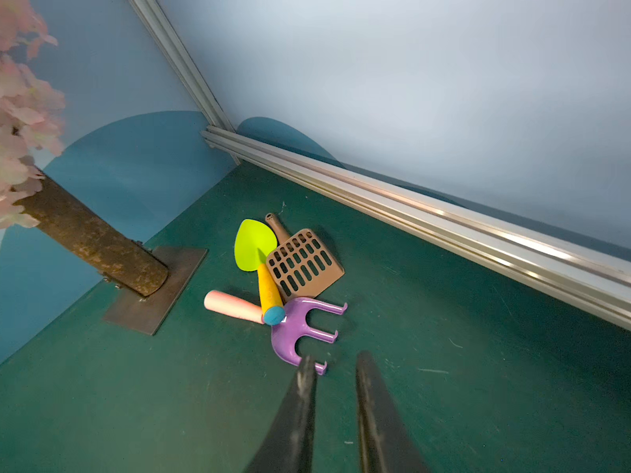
### distance from fingertips to the brown slotted scoop located at (303,265) in cm? A rough figure will do. Reply in plain English.
That's about 28 centimetres.

